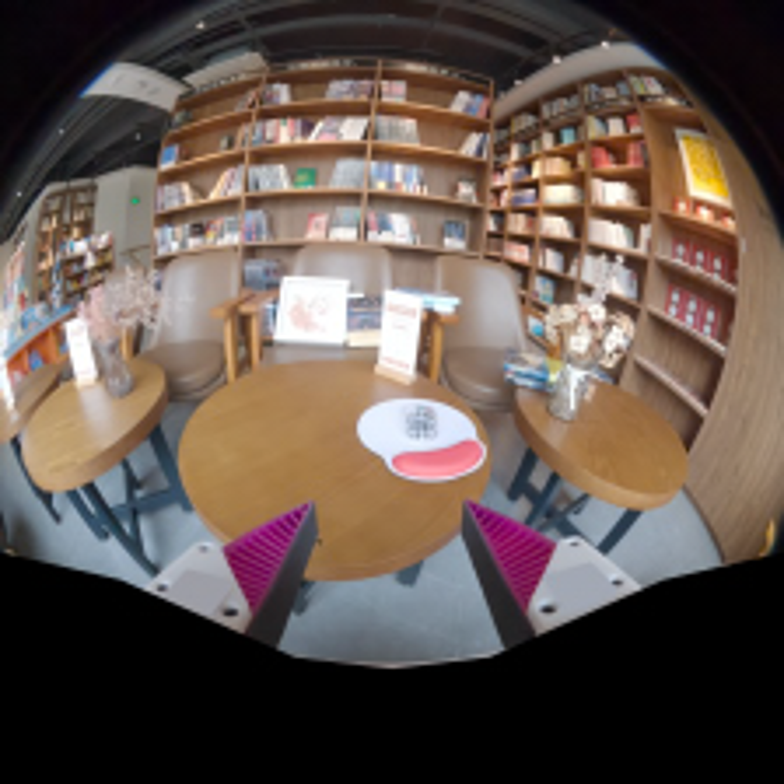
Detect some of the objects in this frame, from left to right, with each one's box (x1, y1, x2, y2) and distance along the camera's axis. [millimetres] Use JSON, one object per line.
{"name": "brown leather chair", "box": [140, 252, 242, 399], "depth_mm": 1110}
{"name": "round wooden side table", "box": [178, 360, 490, 584], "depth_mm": 516}
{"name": "brown leather chair", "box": [242, 242, 392, 368], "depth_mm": 1290}
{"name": "framed picture", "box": [273, 276, 350, 343], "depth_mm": 1225}
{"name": "book", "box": [294, 168, 315, 189], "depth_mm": 1822}
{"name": "book", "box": [304, 214, 329, 238], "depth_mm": 2068}
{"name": "book", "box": [329, 206, 360, 242], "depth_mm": 1890}
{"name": "white table sign", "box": [374, 290, 424, 385], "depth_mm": 712}
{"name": "brown leather chair", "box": [434, 256, 539, 410], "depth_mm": 1389}
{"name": "book", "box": [444, 220, 469, 248], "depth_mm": 2104}
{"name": "round wooden side table", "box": [508, 382, 690, 553], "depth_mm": 576}
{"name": "glass vase", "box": [546, 357, 595, 420], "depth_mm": 649}

